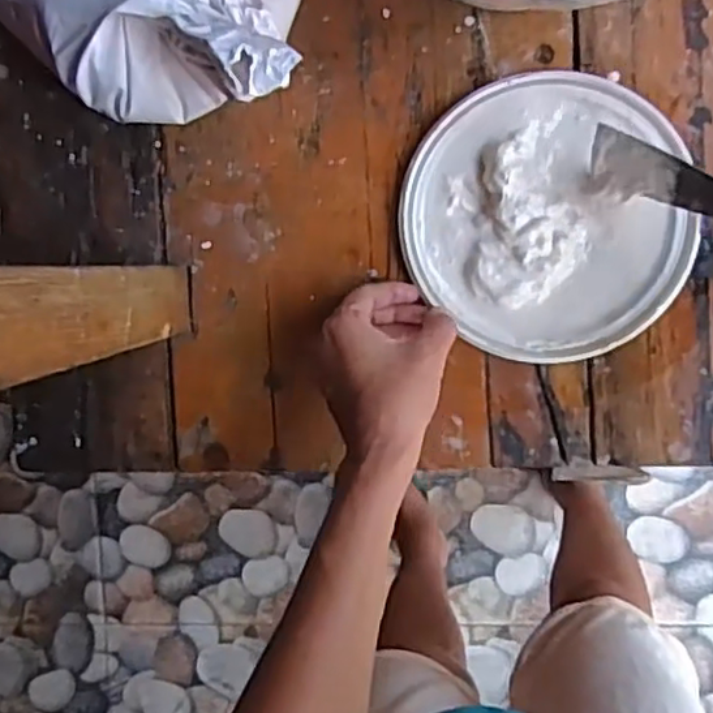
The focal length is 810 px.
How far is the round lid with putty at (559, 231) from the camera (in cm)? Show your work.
Edge pixels: (397, 218), (699, 218)
Actual size ~ 19.0 cm
Size in pixels = 699 - 397 = 302 px
Distance from the camera = focal length * actual size / size in pixels = 810 * 19.0 / 302 = 51.0 cm
